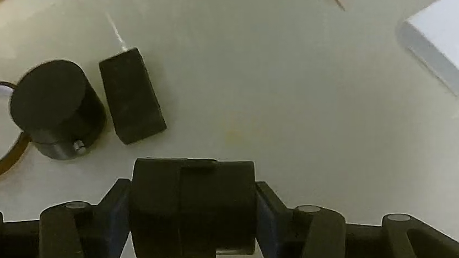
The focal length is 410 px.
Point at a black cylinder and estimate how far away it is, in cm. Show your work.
Position in the image: (58, 114)
Edges: (23, 133), (92, 87)
Size in the image = sqrt((92 - 23)^2 + (133 - 87)^2) = 83 px
Real size ≈ 5.3 cm
Depth = focal length * real size / size in the image = 410 * 5.3 / 83 = 26.2 cm
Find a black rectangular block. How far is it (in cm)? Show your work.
Position in the image: (133, 103)
Edges: (107, 104), (153, 89)
Size in the image = sqrt((153 - 107)^2 + (104 - 89)^2) = 48 px
Real size ≈ 3.3 cm
Depth = focal length * real size / size in the image = 410 * 3.3 / 48 = 28.2 cm
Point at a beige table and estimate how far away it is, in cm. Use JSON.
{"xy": [254, 67], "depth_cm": 29.6}
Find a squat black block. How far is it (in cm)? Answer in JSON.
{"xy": [193, 208], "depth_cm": 11.4}
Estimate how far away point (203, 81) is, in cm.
29.6
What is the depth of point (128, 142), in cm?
27.2
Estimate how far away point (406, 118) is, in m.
0.252
